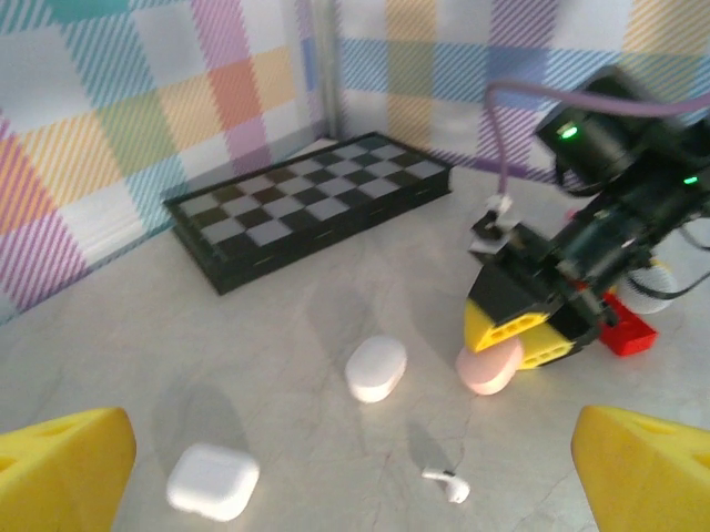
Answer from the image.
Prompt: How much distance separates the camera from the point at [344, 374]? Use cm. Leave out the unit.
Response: 38.2

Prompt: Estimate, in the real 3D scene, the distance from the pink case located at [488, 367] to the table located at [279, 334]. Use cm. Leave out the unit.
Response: 19.7

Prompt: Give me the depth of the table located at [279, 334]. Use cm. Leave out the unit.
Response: 42.5

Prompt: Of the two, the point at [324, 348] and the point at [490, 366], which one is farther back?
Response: point at [324, 348]

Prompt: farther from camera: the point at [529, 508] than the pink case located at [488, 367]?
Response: nope

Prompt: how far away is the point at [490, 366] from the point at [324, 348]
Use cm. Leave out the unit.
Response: 14.9

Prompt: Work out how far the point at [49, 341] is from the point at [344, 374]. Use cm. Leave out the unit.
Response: 30.7

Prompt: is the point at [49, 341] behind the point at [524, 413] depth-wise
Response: yep

